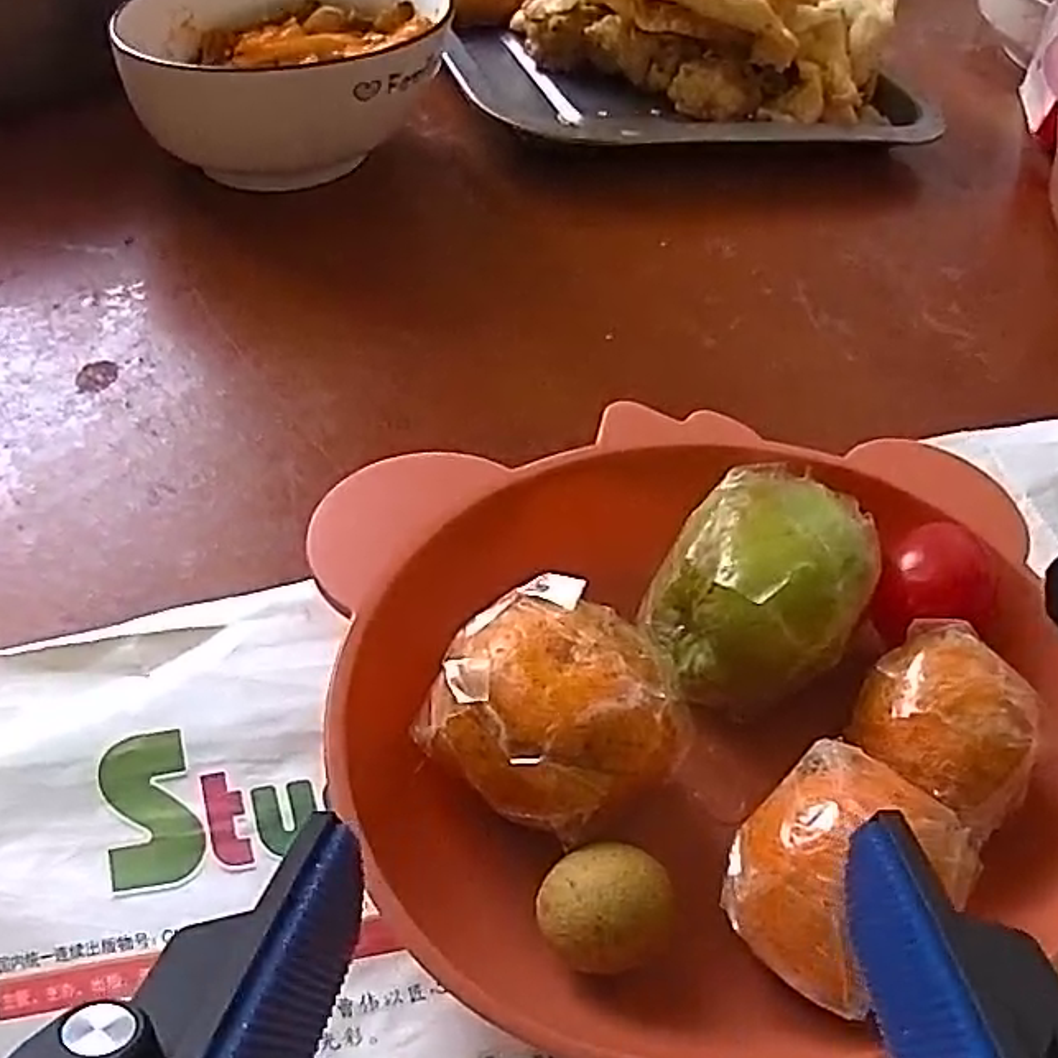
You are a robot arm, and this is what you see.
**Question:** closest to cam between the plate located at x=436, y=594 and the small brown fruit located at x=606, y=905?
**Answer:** the small brown fruit

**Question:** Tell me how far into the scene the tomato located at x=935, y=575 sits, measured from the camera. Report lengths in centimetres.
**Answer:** 20.0 cm

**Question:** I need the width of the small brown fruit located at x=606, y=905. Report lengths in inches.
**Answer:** 0.9 in

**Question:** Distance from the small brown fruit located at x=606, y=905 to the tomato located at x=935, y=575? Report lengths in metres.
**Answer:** 0.096 m

